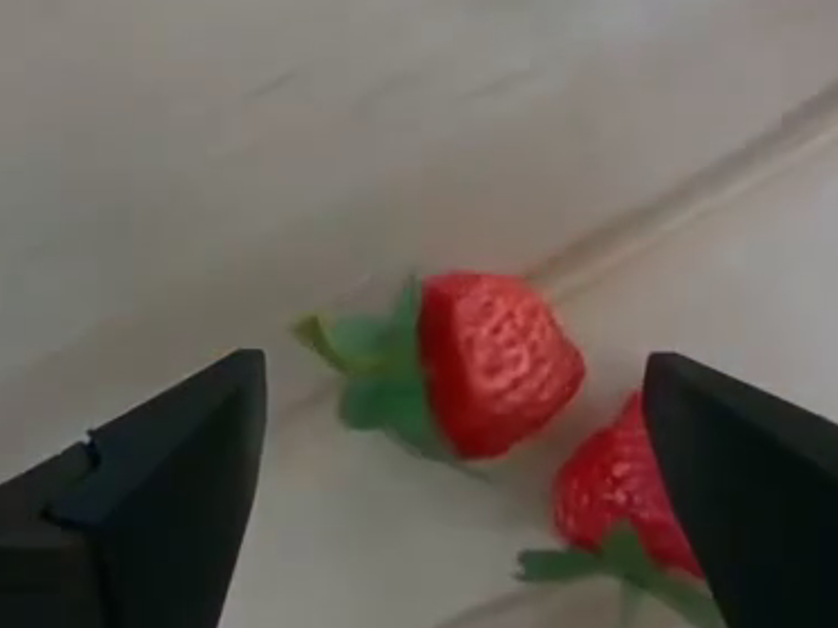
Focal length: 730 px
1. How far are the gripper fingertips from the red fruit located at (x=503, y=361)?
0.3 inches away.
